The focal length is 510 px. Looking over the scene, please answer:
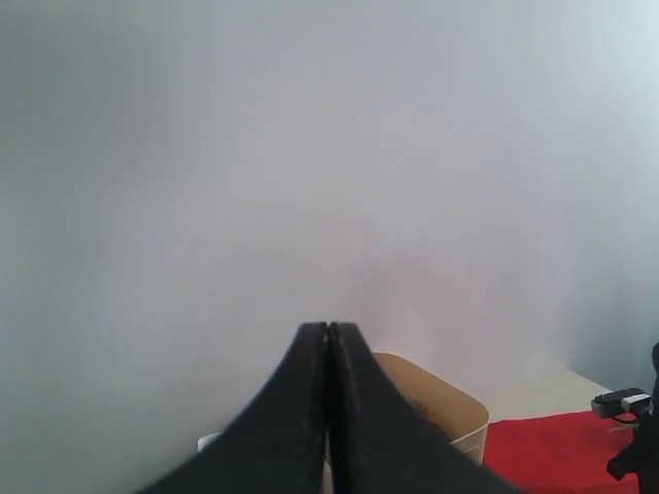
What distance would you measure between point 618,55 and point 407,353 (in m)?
0.69

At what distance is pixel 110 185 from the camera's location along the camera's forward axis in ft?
1.97

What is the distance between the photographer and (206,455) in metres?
0.07

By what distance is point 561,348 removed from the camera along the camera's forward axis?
108.5cm

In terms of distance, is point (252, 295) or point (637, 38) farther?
point (637, 38)

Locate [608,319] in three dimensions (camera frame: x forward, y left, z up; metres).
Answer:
(1.142, -0.626, -0.213)

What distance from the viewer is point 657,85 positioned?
1044 millimetres

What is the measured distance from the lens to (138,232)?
626 millimetres

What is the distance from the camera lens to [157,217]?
0.63 m

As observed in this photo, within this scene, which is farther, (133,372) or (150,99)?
(133,372)

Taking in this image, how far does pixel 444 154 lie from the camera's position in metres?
0.82

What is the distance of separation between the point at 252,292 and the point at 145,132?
0.850ft

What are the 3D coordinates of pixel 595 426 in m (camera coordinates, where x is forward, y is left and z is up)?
(0.869, -0.455, -0.344)

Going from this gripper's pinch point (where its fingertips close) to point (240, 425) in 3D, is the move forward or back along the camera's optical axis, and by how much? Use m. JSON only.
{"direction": "back", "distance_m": 0.045}

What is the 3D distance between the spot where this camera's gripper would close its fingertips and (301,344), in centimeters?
2.0

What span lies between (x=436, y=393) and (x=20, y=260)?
1.925ft

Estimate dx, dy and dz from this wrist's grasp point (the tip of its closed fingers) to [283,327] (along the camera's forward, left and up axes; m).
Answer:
(0.633, 0.066, -0.122)

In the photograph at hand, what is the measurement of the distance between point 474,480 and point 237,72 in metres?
0.63

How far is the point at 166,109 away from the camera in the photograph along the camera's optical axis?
611mm

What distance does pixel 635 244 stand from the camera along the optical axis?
1131 millimetres

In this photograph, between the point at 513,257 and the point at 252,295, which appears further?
the point at 513,257

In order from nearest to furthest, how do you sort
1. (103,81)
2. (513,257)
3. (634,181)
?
(103,81) → (513,257) → (634,181)

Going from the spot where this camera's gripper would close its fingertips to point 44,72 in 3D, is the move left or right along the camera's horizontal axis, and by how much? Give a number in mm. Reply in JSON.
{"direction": "left", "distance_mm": 302}

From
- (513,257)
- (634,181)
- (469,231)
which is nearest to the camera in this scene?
(469,231)

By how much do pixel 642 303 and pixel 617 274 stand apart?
143mm

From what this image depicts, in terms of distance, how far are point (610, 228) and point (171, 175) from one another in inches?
35.66

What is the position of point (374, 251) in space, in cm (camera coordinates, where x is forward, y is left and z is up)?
(80.1, -7.5, -4.4)
